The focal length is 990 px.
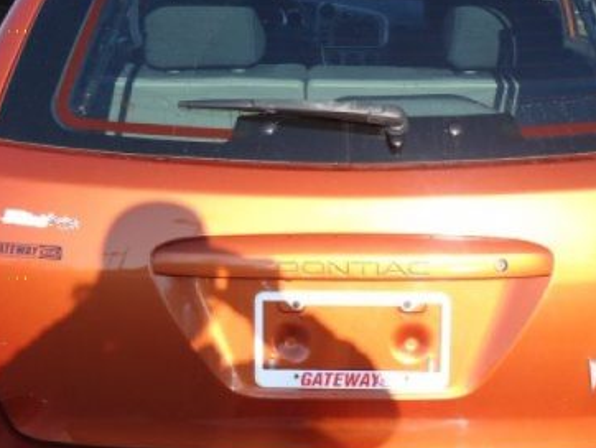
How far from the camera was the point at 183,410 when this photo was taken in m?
1.96

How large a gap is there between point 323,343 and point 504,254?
38 cm

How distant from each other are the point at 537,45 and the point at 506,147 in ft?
1.56

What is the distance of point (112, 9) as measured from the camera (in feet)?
7.52

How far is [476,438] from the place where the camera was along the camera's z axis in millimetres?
1941

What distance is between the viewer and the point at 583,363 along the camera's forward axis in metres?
1.88

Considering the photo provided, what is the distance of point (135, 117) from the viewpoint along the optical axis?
2084 mm

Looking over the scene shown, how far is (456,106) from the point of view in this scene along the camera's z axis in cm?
207

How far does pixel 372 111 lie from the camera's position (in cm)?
192

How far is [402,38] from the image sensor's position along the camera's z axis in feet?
7.76

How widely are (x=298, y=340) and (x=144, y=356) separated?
0.99 ft

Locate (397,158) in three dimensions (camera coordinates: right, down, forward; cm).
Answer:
(19, -13, 190)

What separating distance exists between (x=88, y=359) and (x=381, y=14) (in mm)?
1310

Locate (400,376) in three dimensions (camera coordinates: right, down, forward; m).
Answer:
(0.20, 0.29, 1.91)

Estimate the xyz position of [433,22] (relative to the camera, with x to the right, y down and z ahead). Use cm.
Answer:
(33, -49, 240)

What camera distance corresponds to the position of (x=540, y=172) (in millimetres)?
1868

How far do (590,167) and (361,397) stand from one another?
2.06 ft

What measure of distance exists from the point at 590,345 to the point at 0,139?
123 centimetres
